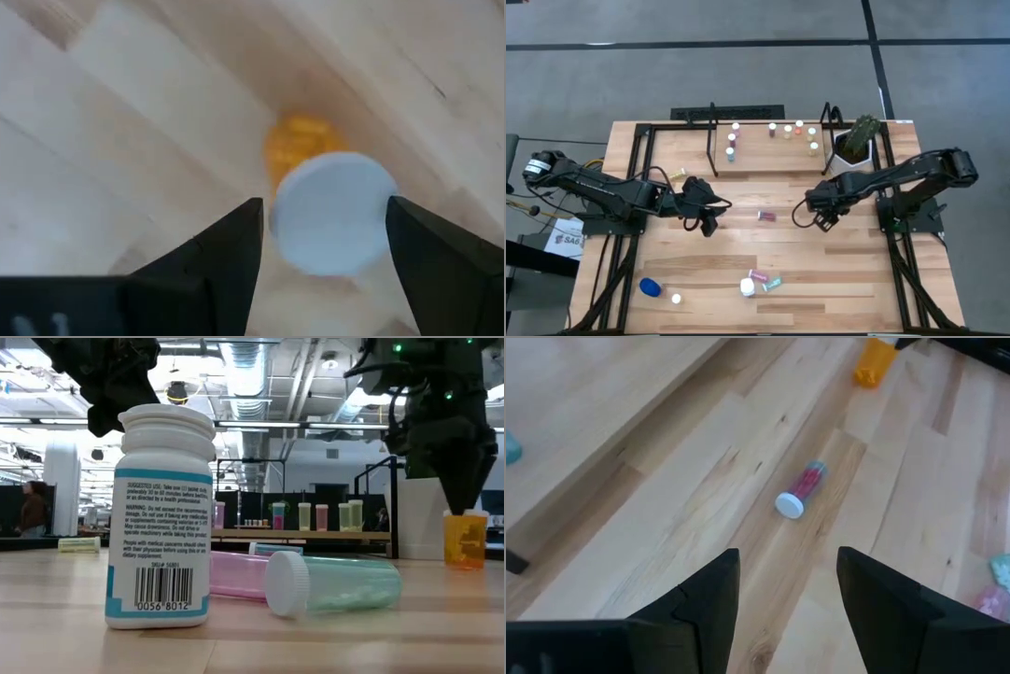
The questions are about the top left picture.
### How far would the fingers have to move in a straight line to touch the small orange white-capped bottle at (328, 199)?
0.004 m

